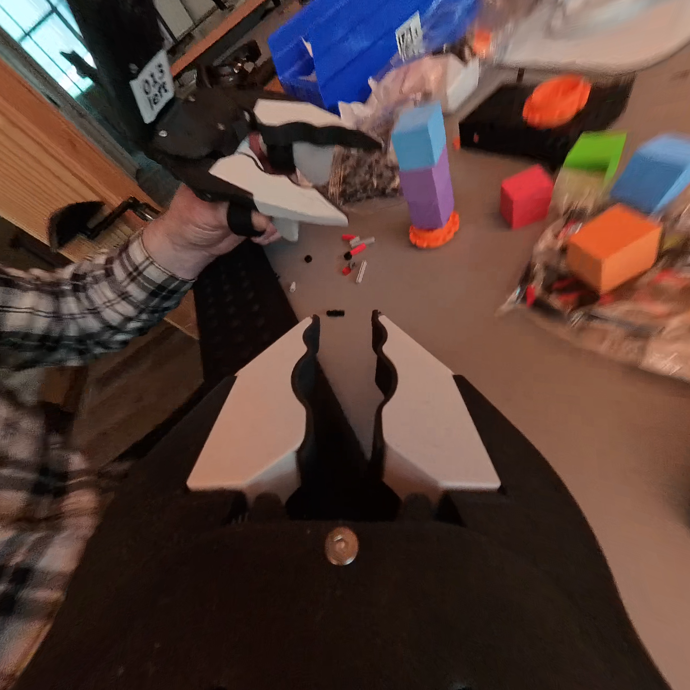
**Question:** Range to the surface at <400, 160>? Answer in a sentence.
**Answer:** Measured from the camera, the surface at <400, 160> is 19.4 cm away.

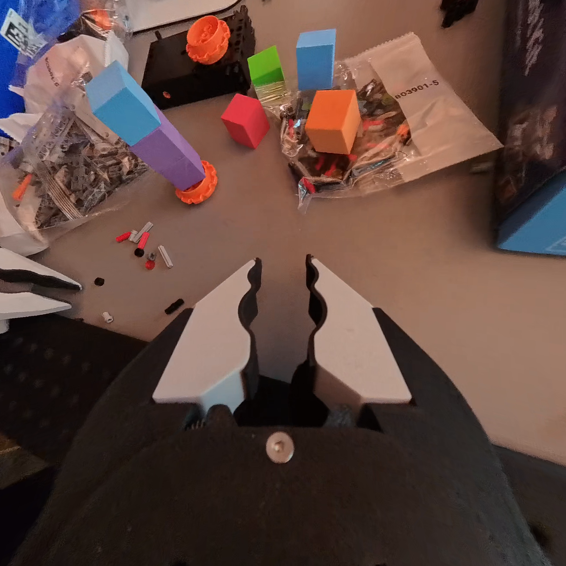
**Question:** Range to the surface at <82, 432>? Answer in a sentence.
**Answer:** Measured from the camera, the surface at <82, 432> is 5.6 cm away.

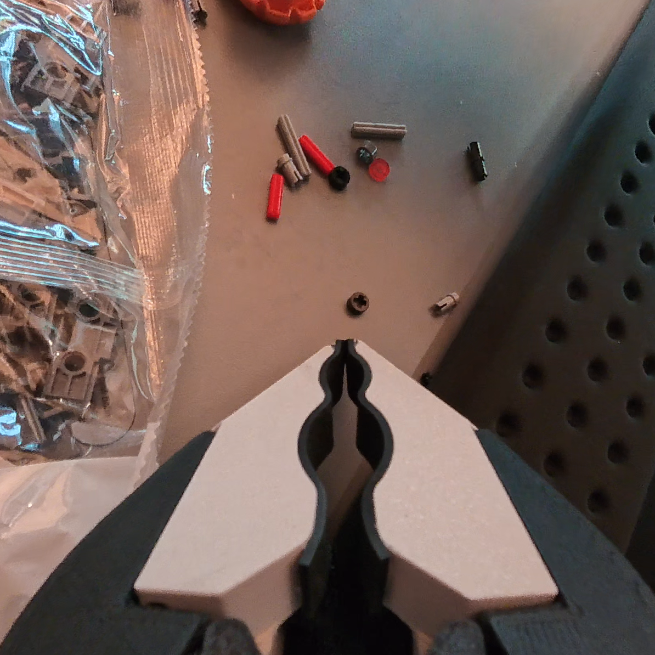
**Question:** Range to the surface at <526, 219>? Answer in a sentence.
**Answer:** Measured from the camera, the surface at <526, 219> is 20.4 cm away.

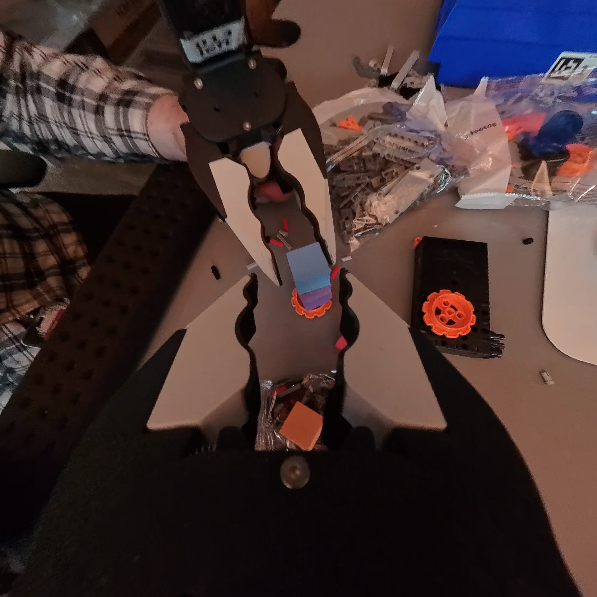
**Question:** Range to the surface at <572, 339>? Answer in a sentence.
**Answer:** Measured from the camera, the surface at <572, 339> is 22.0 cm away.

